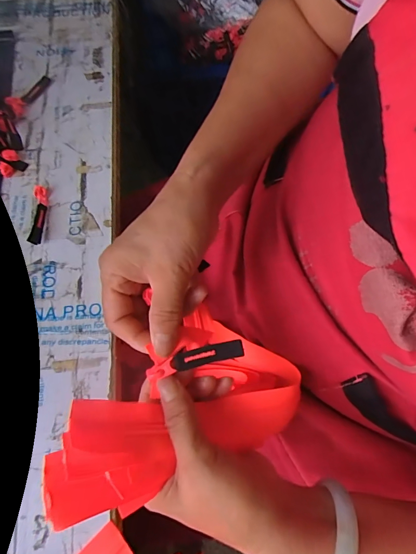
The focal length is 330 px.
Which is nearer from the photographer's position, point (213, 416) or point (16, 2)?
point (213, 416)

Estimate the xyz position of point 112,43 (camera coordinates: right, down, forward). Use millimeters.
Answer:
(-129, -317, 453)

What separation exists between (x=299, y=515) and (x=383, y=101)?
0.787 ft

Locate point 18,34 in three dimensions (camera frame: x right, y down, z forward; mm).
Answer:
(-259, -333, 458)

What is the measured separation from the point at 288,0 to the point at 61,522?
405 mm

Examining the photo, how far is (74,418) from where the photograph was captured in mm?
199

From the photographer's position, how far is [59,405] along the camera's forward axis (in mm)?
301

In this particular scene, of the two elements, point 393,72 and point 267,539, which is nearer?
point 393,72

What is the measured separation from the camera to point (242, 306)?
0.354 metres

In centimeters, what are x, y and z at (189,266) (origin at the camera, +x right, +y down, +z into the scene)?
(-1.3, -0.7, 22.6)

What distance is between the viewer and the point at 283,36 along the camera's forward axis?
0.899ft

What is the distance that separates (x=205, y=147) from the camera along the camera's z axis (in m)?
0.248

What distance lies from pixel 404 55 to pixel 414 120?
32mm

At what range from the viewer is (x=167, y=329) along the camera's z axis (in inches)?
8.99

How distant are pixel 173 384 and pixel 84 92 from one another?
1.281 feet

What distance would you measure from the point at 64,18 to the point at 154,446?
0.563 metres

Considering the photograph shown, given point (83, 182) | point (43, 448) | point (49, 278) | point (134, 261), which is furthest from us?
point (83, 182)

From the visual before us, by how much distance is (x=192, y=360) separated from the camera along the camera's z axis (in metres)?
0.227

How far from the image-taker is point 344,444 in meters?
0.307

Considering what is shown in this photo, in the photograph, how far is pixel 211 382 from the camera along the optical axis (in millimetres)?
236

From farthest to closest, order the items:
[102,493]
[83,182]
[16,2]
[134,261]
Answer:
1. [16,2]
2. [83,182]
3. [134,261]
4. [102,493]

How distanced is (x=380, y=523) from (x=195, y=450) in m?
0.132
